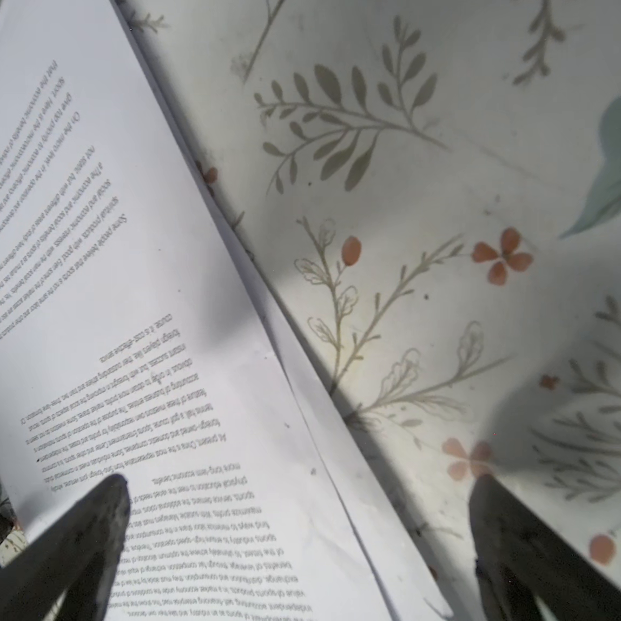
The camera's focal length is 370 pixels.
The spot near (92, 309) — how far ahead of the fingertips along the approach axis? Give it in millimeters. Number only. 77
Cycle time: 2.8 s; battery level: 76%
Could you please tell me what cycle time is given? The cycle time given is 2.8 s.
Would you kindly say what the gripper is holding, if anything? The gripper doesn't appear to be holding anything.
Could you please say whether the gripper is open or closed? The gripper is open.
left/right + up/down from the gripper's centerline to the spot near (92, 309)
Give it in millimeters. left by 88, then up by 9
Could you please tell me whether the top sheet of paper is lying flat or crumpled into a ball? Lying flat
